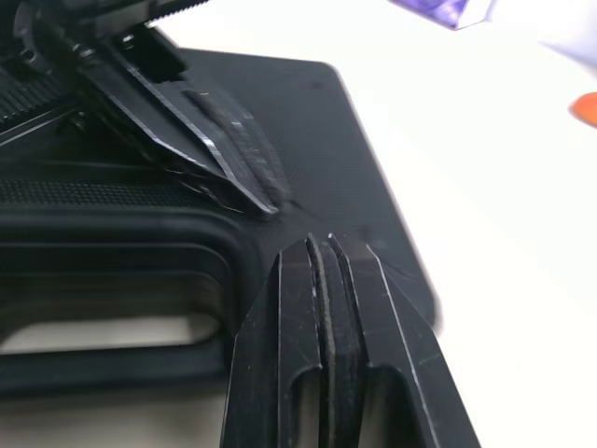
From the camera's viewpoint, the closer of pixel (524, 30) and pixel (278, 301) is pixel (278, 301).
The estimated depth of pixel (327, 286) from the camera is three inches.
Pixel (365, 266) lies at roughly three inches from the camera.
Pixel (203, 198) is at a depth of five inches.
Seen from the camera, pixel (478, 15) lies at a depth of twenty-two inches.
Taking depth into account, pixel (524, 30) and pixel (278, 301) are twenty-six inches apart.
